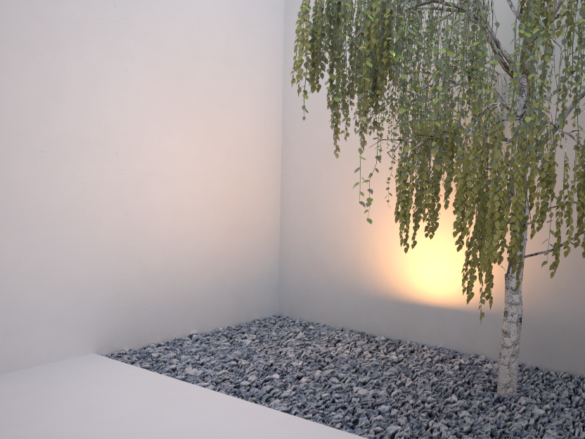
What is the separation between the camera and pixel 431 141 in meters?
2.40

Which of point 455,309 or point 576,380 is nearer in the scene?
point 576,380

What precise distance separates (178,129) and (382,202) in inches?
56.9

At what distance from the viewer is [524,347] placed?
350cm

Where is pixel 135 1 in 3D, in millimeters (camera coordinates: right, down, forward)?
(-933, -1330, 4113)

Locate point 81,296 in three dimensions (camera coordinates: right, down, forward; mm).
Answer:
(-1198, 469, 3997)

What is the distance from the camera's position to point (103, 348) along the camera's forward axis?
13.5ft

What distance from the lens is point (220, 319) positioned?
4704 millimetres

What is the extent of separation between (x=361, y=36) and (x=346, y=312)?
251cm

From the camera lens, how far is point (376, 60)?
8.52 ft

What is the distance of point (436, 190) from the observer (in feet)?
7.89

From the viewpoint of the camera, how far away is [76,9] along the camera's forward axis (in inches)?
153

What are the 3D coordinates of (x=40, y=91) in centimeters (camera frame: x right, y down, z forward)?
(-133, -69, 378)

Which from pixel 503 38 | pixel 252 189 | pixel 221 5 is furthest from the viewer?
pixel 252 189

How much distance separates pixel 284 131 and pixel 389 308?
1.70 meters

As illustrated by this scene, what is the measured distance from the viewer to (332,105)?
2652mm

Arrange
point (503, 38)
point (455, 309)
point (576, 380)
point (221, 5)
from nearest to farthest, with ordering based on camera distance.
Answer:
point (576, 380), point (503, 38), point (455, 309), point (221, 5)

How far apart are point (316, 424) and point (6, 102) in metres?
2.39

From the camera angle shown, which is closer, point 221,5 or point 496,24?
point 496,24

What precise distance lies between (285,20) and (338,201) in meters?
1.52

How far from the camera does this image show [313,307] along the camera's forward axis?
4.81m

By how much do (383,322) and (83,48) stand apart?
254 cm

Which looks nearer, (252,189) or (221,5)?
(221,5)
